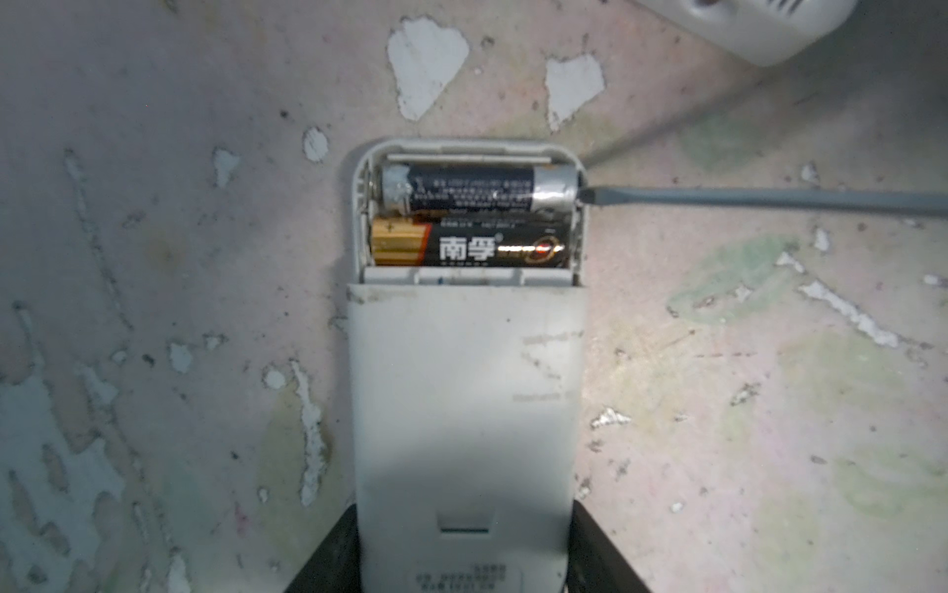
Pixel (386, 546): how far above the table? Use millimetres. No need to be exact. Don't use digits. seventeen millimetres
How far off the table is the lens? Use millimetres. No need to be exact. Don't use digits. eighty-eight millimetres
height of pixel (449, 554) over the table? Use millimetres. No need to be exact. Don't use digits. seventeen millimetres
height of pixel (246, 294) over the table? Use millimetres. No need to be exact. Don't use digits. zero millimetres
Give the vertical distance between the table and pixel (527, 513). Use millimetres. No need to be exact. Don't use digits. seventeen millimetres
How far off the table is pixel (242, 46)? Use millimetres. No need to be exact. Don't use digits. zero millimetres
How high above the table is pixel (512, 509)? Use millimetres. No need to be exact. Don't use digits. seventeen millimetres
